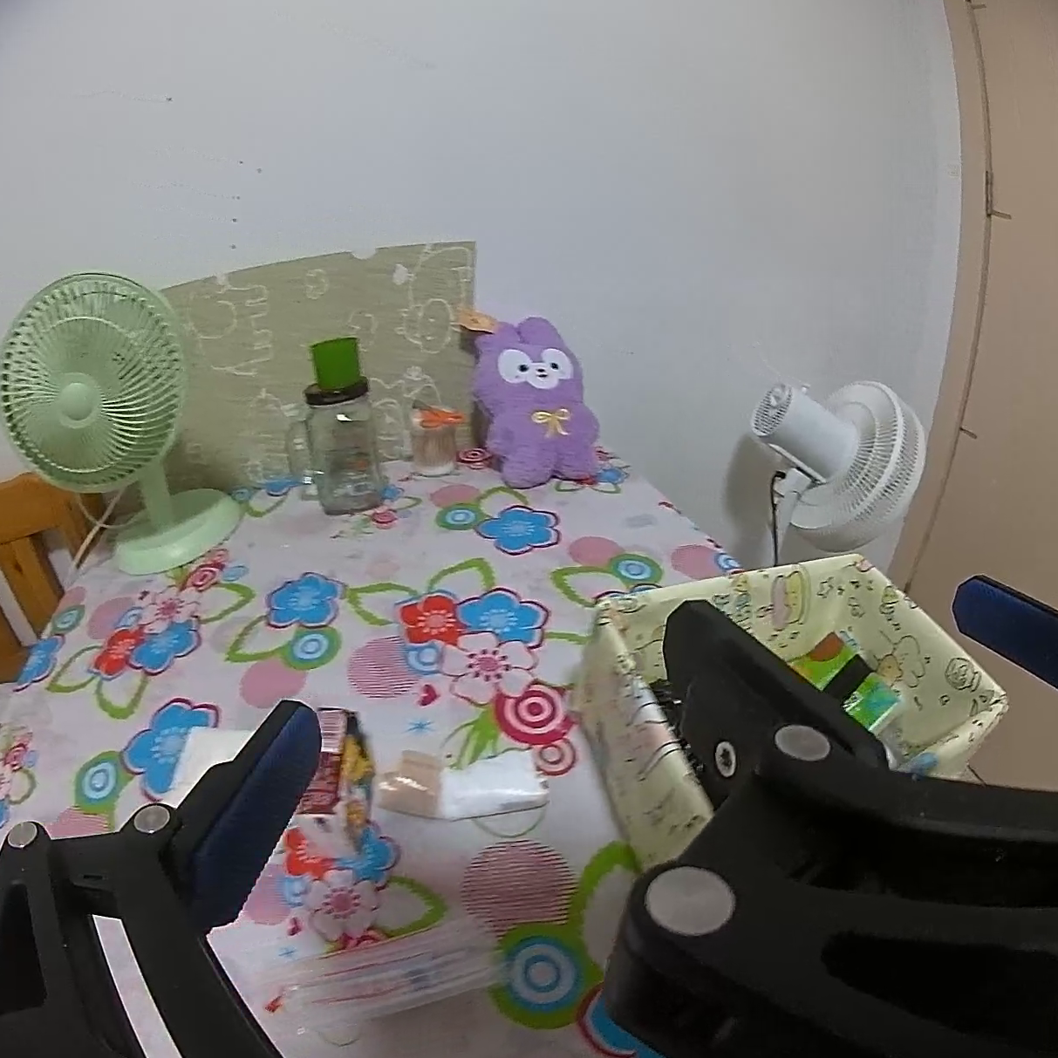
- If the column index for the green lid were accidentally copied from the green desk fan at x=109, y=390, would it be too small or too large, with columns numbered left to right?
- Too small.
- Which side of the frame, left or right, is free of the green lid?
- Right.
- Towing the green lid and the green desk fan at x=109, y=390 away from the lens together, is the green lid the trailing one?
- No.
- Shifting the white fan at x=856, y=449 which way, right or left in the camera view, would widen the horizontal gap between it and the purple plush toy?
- Right.
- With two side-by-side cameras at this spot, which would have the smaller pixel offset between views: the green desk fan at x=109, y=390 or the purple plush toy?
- The purple plush toy.
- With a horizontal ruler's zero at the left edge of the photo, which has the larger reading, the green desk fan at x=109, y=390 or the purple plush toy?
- The purple plush toy.
